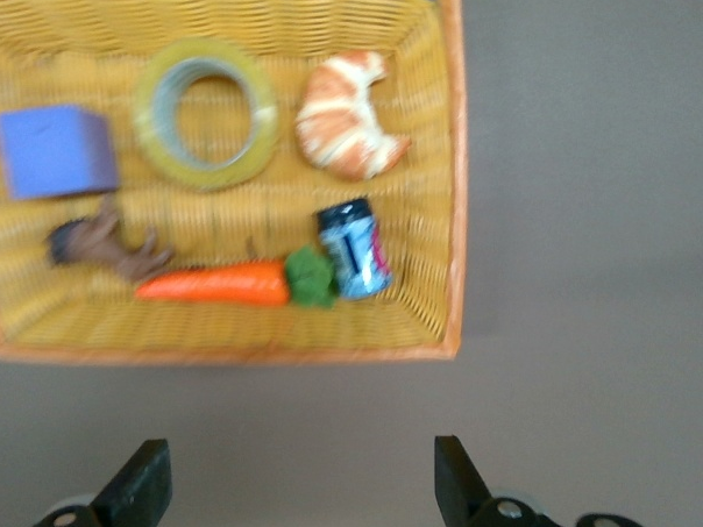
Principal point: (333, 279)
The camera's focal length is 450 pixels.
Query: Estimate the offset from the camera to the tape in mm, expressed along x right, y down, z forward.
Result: (-107, -167, 340)
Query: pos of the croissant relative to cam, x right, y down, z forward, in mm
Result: (7, -111, 352)
